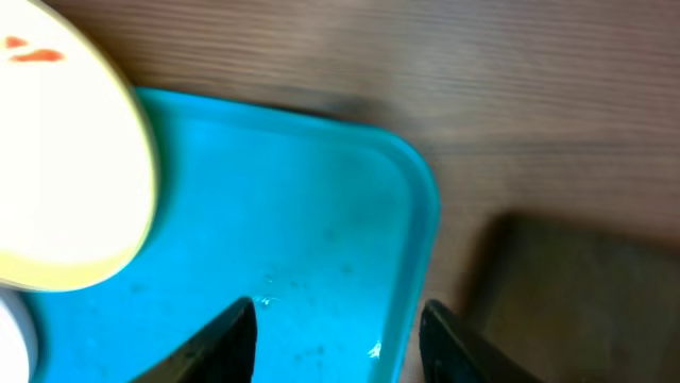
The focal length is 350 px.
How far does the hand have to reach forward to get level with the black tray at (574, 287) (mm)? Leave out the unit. 101
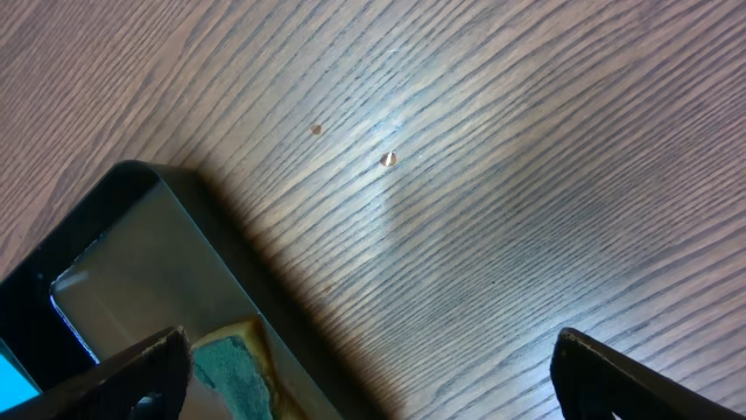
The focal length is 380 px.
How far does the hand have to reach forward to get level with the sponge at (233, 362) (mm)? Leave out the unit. 112
